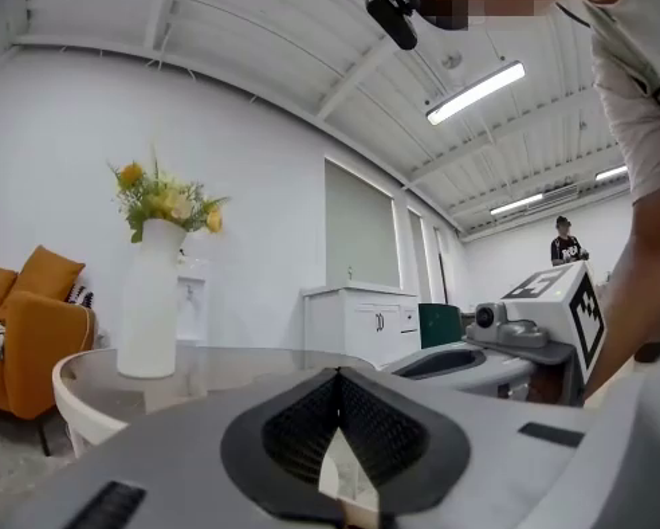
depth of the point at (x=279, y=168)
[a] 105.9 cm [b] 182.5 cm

b

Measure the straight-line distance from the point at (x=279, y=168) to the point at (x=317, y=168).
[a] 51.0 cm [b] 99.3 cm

a

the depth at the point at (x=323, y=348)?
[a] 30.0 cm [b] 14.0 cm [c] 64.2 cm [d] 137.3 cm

d

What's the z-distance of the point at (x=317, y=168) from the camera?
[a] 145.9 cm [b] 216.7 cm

b

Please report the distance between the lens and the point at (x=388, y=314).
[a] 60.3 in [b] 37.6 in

a

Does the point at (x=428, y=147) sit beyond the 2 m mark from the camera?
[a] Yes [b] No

a

